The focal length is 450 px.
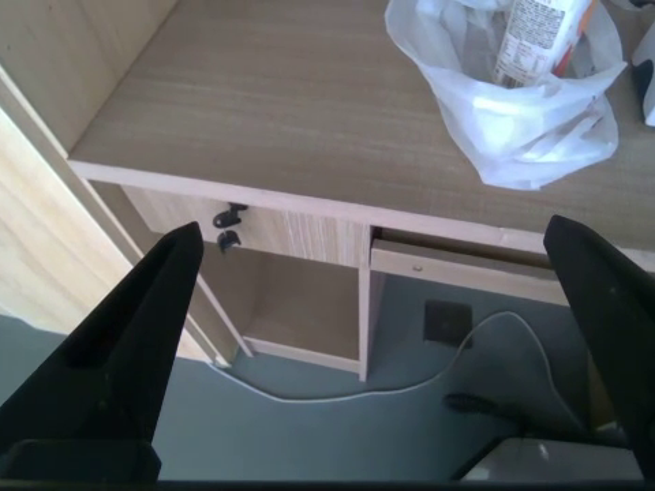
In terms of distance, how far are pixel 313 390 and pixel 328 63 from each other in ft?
2.234

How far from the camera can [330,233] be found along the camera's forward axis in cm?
46.5

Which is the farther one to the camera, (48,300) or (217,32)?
(48,300)

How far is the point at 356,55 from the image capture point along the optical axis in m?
0.504

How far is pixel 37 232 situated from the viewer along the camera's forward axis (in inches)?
21.65

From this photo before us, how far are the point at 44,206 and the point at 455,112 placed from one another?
1.455 ft

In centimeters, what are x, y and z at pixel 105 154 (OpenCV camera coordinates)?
(-21.5, -8.8, 43.4)

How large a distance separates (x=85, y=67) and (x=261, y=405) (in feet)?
2.363

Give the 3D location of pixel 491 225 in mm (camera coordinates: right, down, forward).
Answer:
(135, -16, 366)

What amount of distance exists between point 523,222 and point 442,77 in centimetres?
13.7

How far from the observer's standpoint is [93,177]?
0.447 metres

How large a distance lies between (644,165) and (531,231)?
141mm

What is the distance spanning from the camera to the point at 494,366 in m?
0.946

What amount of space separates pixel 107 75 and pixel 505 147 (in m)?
0.407

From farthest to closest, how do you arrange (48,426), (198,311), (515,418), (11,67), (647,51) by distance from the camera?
(515,418) > (198,311) > (647,51) > (11,67) > (48,426)

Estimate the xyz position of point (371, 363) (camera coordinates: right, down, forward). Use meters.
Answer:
(0.098, 0.259, 0.972)

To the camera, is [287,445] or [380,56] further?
[287,445]

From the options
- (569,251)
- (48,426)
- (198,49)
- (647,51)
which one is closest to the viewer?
(48,426)

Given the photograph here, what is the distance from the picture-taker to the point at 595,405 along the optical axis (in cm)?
86.3

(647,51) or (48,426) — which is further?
(647,51)

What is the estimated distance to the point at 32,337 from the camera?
104.3cm

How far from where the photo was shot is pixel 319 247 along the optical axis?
0.490 metres

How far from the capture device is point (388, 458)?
2.839ft
